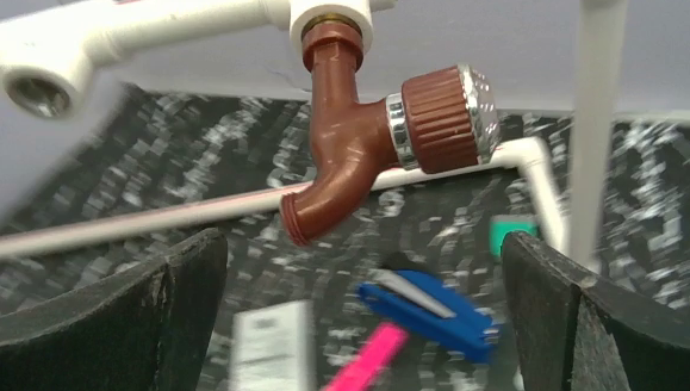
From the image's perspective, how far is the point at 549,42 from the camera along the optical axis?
2.036ft

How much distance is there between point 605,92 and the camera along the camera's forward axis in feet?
0.988

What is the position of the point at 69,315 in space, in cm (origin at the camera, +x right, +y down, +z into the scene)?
(-4.4, 1.9, 8.7)

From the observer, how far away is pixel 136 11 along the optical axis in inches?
10.39

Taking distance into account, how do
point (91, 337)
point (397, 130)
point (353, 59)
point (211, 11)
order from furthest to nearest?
point (211, 11)
point (353, 59)
point (397, 130)
point (91, 337)

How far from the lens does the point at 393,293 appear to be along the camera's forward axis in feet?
1.766

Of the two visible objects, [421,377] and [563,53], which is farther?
[563,53]

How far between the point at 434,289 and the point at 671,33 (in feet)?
1.323

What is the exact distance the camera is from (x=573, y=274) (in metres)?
0.101

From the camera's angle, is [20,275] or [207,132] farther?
[207,132]

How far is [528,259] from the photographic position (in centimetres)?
11.8

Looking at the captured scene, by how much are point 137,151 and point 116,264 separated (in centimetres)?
22.1

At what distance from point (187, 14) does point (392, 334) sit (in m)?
0.374

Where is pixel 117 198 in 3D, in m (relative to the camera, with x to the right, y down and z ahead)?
(-0.330, 0.004, 0.784)

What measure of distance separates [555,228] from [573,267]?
46.5 centimetres

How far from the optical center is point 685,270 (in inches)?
19.37

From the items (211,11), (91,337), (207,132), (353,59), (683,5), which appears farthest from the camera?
(207,132)

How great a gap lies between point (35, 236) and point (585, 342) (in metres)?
0.800

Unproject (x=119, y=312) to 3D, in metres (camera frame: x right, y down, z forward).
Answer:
(-0.039, 0.020, 0.094)

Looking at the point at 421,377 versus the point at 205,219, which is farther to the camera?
the point at 205,219

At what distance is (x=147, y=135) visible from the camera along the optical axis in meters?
0.872

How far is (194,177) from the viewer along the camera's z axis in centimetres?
77.3

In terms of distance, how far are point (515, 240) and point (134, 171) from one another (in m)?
0.776
